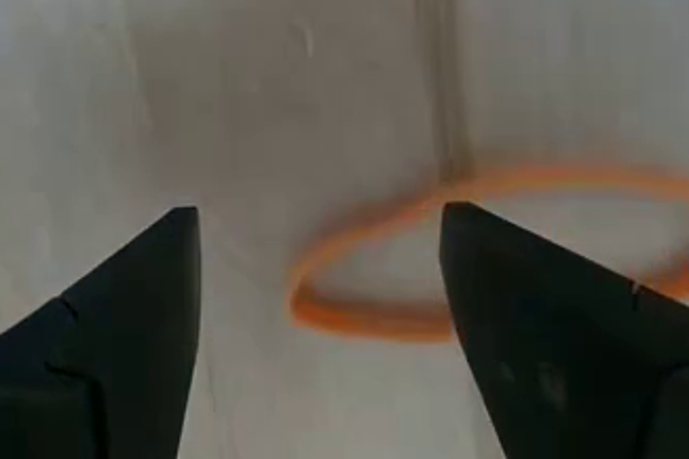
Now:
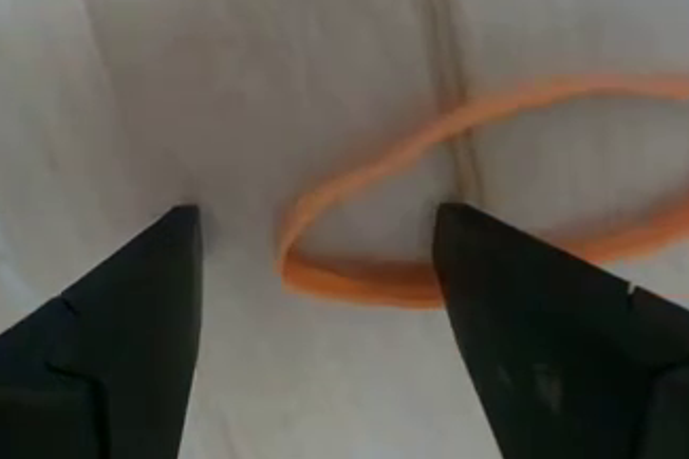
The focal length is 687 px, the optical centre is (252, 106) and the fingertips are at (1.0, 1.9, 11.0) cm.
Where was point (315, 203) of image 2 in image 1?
[327, 250]
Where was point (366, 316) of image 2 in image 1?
[366, 351]
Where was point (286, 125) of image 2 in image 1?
[306, 184]
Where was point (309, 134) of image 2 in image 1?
[326, 193]
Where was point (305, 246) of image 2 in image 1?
[315, 287]
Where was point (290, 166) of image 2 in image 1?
[307, 216]
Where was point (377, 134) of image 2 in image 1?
[386, 198]
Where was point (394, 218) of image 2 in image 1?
[396, 271]
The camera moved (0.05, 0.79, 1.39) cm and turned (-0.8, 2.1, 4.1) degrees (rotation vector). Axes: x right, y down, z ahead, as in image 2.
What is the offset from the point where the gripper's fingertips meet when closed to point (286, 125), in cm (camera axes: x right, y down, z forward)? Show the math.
Match in image 1: (306, 184)
Lens distortion: small
Without the rotation = (306, 184) rotated by (0.8, -2.1, -4.1) degrees = (286, 171)
Disparity in y = 171 - 125 = 46 px
Pixels from centre = 171 - 106 = 65 px
Depth = (focal length * move down - pixels from centre * move ahead) / disparity = (687 * 0.79 - 65 * 1.39) / 46 = (542.73 - 90.35) / 46 = 452.38 / 46 = 9.8 cm
Right of the camera = (x - centre x) * depth / focal length = (286 - 252) * 9.8 / 687 = 0.5 cm
Down from the camera = (y - centre y) * depth / focal length = (125 - 106) * 9.8 / 687 = 0.3 cm
Offset = (right, down, depth) - fingertips = (0.5, 0.3, 9.8) - (1.0, 1.9, 11.0) = (-0.5, -1.6, -1.2) cm
Would the fingertips close on that exact spot? no
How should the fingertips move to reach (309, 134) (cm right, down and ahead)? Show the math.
Match in image 1: (326, 193)
Lens distortion: small
Without the rotation = (326, 193) rotated by (0.8, -2.1, -4.1) degrees = (306, 178)
Disparity in y = 178 - 134 = 44 px
Pixels from centre = 178 - 106 = 72 px
Depth = (focal length * move down - pixels from centre * move ahead) / disparity = (687 * 0.79 - 72 * 1.39) / 44 = (542.73 - 100.08) / 44 = 442.65 / 44 = 10.1 cm
Right of the camera = (x - centre x) * depth / focal length = (309 - 252) * 10.1 / 687 = 0.8 cm
Down from the camera = (y - centre y) * depth / focal length = (134 - 106) * 10.1 / 687 = 0.4 cm
Offset = (right, down, depth) - fingertips = (0.8, 0.4, 10.1) - (1.0, 1.9, 11.0) = (-0.2, -1.5, -0.9) cm
Would the fingertips close on that exact spot? maybe
